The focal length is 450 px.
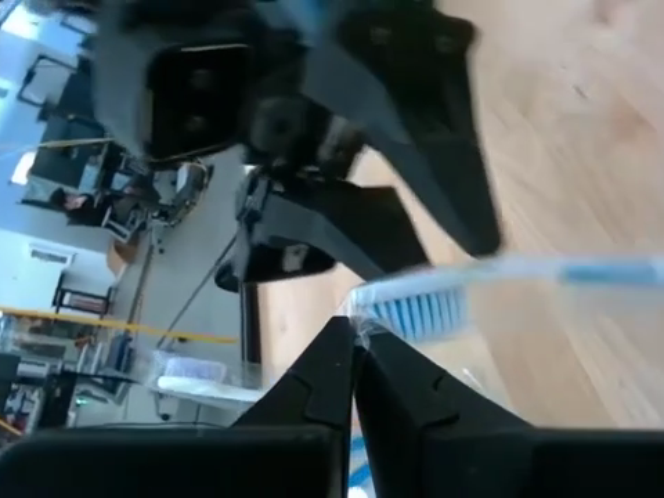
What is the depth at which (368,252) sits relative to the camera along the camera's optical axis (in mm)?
156

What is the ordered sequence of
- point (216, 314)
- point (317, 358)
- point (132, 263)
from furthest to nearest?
point (132, 263) → point (216, 314) → point (317, 358)

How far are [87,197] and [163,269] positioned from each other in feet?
3.62

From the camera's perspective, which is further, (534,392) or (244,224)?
(534,392)

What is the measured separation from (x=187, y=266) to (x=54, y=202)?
5.933ft

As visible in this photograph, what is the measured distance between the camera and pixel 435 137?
0.431 ft

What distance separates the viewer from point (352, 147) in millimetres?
188

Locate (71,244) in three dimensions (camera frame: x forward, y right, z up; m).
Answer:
(4.775, -2.889, 0.055)

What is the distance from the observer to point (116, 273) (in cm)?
509.9

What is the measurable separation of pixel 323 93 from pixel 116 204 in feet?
17.48

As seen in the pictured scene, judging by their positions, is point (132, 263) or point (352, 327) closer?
point (352, 327)

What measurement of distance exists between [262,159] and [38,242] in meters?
5.45

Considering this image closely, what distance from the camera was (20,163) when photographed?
455.6 centimetres

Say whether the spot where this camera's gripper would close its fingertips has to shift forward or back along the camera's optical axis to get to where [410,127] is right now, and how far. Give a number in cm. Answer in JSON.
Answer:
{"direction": "forward", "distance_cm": 1.9}

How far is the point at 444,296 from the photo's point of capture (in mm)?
114

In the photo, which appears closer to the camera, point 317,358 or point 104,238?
point 317,358

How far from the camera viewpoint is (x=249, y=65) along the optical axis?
0.530ft

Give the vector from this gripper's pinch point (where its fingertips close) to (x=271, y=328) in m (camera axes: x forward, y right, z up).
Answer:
(0.436, -0.078, -0.077)

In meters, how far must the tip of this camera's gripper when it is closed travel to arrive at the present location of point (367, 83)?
0.07

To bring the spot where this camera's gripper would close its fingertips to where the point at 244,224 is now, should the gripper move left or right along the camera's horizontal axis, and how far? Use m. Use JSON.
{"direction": "left", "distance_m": 0.044}

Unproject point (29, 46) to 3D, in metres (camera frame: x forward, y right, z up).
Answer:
(4.518, -3.189, 2.140)

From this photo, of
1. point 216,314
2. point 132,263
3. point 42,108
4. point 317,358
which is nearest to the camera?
point 317,358

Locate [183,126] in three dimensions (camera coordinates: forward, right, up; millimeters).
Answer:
(157, -53, 44)

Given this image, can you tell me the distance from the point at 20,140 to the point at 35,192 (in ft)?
1.89

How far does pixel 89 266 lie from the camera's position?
16.175 ft

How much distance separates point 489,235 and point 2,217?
18.455 ft

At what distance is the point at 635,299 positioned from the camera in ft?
0.74
